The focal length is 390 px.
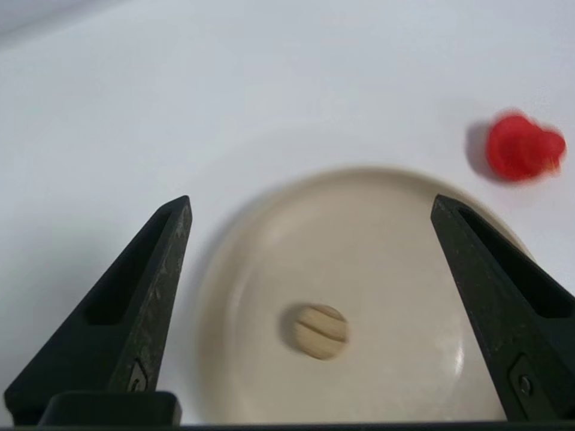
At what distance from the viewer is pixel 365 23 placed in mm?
339

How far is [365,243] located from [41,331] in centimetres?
24.2

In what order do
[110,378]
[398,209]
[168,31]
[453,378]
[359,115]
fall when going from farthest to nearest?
1. [168,31]
2. [359,115]
3. [398,209]
4. [453,378]
5. [110,378]

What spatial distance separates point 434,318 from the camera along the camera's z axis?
10.13 inches

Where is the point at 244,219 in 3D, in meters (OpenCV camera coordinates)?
(-0.033, 0.003, 0.291)

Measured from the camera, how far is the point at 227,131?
0.314 metres

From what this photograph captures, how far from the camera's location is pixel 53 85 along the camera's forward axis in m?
0.340

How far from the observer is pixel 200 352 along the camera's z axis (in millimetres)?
247

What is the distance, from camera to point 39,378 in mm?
62

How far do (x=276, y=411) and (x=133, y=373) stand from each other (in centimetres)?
19.9

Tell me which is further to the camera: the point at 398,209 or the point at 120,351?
the point at 398,209

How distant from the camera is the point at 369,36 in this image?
13.15 inches

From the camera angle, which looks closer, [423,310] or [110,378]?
[110,378]

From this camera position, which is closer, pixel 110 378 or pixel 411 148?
pixel 110 378

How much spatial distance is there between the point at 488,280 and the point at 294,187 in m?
0.177

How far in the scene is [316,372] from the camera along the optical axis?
25.2cm

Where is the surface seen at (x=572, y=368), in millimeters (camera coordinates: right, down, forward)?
(48, 26, 66)

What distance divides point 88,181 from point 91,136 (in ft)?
0.136

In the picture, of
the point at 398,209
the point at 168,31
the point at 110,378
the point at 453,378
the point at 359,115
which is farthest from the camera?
the point at 168,31

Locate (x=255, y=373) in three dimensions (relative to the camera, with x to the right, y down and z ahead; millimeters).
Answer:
(-21, 103, 252)

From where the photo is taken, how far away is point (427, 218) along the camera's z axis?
27.5cm

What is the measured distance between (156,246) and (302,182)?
0.575ft

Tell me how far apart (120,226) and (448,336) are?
24.8 cm
